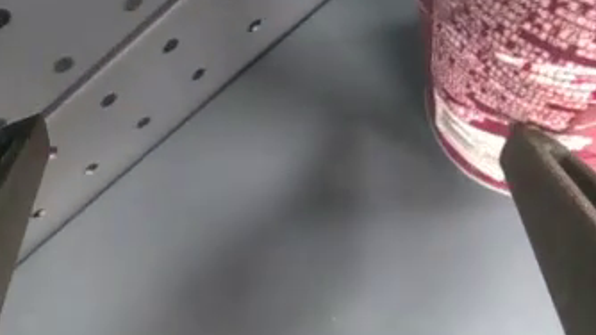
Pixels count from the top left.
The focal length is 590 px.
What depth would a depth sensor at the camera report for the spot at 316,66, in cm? Around 20.7cm.
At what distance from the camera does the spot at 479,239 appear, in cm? Around 18.5cm.
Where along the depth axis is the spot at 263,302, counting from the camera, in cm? Around 19.0cm.
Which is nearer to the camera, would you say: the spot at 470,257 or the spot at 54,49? The spot at 54,49.
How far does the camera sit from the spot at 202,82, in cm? Around 19.9cm.
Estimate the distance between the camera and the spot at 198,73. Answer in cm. Around 19.5cm.
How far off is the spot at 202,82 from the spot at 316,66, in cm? Around 4.0cm.
